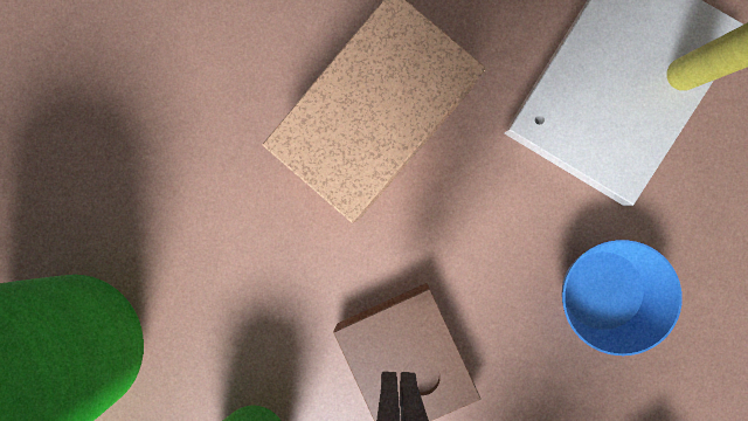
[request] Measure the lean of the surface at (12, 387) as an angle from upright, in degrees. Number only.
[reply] 2
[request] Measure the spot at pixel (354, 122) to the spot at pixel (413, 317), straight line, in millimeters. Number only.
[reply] 102
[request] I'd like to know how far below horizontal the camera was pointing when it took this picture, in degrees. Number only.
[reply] 87
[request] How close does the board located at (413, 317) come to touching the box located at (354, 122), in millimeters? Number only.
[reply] 47
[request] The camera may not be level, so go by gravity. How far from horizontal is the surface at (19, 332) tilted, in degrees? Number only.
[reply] 87
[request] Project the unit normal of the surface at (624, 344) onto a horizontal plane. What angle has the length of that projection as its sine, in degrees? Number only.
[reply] 67
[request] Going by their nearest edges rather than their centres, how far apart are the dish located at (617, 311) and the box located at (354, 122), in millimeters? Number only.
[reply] 95
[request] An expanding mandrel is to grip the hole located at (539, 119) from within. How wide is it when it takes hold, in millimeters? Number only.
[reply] 5
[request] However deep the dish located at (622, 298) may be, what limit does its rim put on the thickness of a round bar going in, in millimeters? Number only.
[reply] 55
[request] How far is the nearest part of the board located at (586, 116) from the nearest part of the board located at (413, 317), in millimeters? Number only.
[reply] 92
